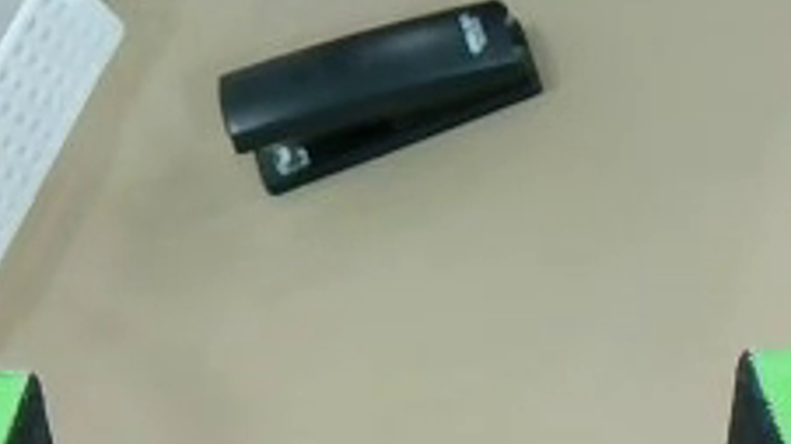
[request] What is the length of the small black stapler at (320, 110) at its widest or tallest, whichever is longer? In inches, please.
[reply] Approx. 4.5 inches
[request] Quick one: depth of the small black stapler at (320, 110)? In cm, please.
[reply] Approx. 46.4 centimeters
